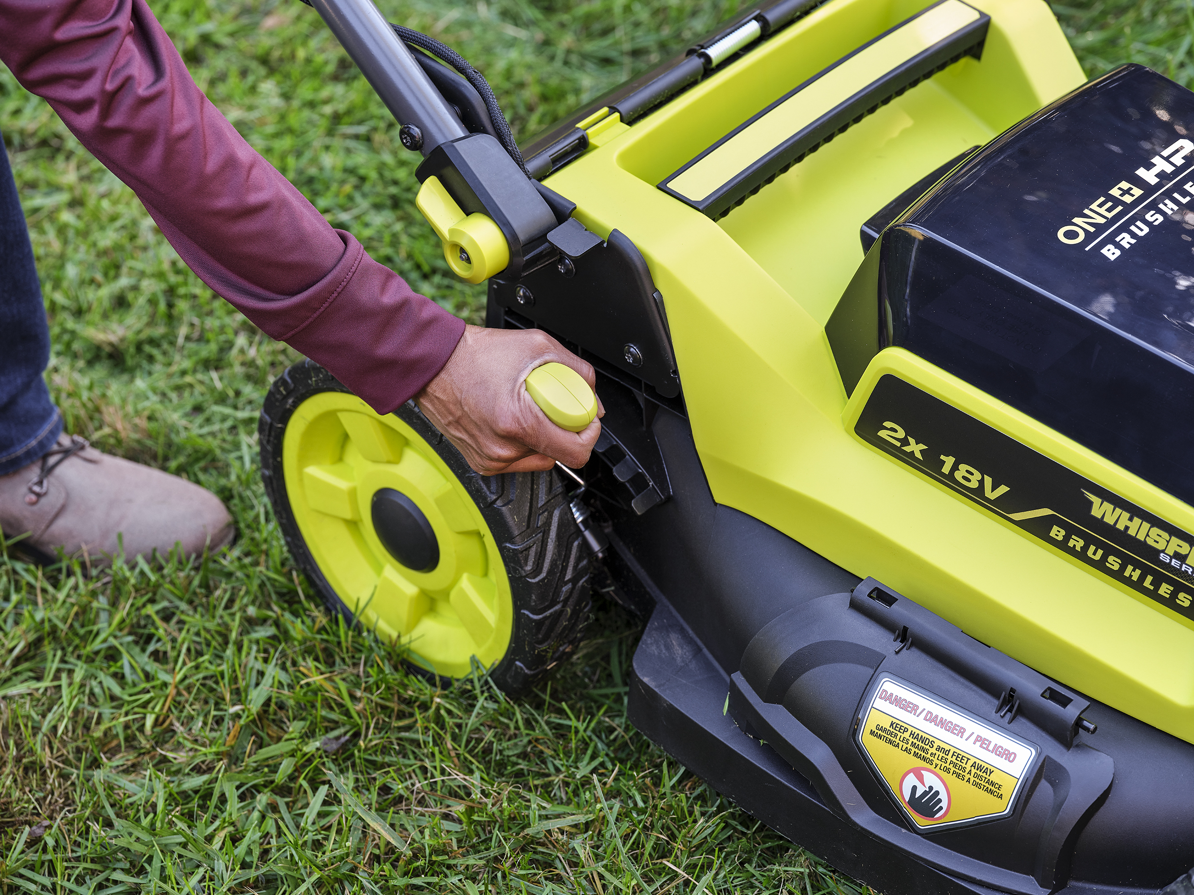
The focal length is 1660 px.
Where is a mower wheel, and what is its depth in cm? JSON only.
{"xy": [423, 535], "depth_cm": 102.1}
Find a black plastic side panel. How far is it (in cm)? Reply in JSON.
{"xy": [600, 307], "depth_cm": 93.1}
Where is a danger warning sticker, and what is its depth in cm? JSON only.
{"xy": [941, 757], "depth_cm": 83.5}
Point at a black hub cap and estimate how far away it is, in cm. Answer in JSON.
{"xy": [405, 530], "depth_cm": 102.7}
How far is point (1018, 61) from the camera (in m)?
1.04
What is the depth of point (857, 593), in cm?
87.3
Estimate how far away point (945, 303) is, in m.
0.85
